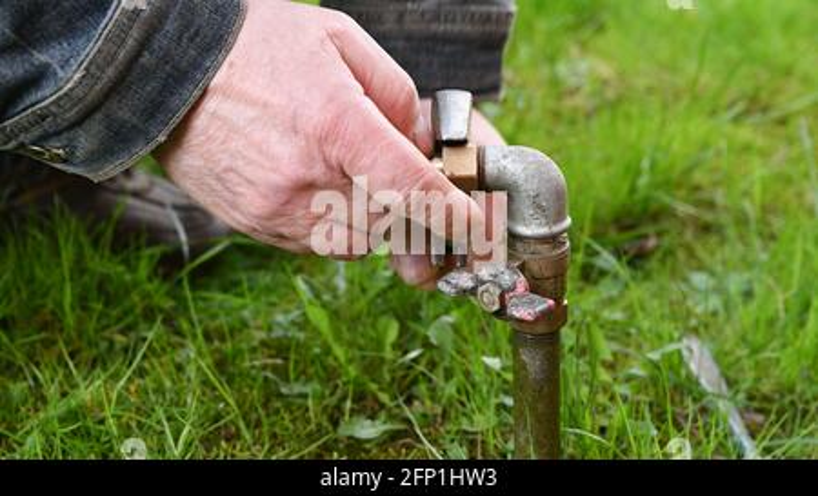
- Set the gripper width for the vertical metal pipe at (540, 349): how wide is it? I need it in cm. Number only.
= 3.1
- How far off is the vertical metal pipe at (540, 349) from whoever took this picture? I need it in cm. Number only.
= 113.5
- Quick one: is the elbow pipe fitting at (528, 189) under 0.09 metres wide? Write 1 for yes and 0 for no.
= 1
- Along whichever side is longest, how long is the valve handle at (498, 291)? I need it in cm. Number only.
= 7.3
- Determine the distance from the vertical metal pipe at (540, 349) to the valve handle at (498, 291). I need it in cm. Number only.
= 5.9
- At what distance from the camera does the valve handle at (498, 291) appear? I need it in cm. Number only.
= 110.4
